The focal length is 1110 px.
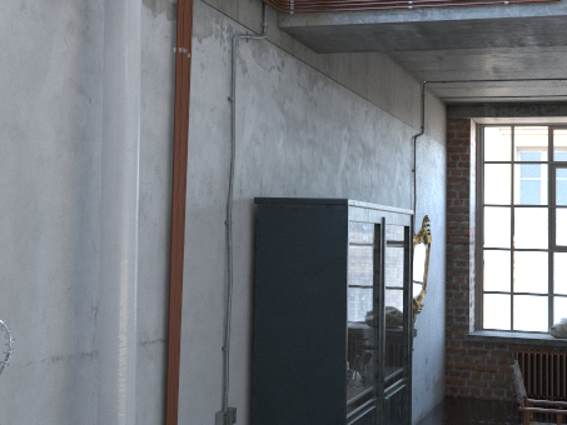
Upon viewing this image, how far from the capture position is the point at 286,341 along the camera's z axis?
657 cm

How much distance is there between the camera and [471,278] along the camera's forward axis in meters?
15.3

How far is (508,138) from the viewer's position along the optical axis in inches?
621

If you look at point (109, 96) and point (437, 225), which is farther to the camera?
point (437, 225)

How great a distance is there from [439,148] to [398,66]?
3.17 m

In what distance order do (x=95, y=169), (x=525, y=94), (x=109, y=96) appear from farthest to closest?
(x=525, y=94) > (x=95, y=169) > (x=109, y=96)

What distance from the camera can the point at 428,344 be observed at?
13.7 m

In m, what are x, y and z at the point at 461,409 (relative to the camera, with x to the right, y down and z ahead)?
(2.15, 2.40, 14.05)

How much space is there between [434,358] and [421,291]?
68.6 inches

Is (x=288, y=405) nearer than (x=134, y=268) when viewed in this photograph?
No

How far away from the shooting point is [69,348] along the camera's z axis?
4394 millimetres

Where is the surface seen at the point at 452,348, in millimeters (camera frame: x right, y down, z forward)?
(2220, 1788, 15156)

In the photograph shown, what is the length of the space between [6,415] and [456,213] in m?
11.7

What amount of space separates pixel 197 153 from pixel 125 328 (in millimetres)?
1701

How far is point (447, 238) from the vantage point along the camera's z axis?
15.2 meters

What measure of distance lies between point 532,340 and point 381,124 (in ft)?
17.4

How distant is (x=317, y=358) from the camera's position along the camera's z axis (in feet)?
21.4

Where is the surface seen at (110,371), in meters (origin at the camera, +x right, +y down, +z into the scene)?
(-0.66, 0.61, 4.24)

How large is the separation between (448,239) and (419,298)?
2.72 metres

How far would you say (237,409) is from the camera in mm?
6505

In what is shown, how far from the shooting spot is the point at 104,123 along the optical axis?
430 centimetres

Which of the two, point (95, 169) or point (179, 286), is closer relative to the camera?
point (95, 169)

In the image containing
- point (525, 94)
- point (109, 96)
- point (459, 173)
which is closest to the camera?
point (109, 96)
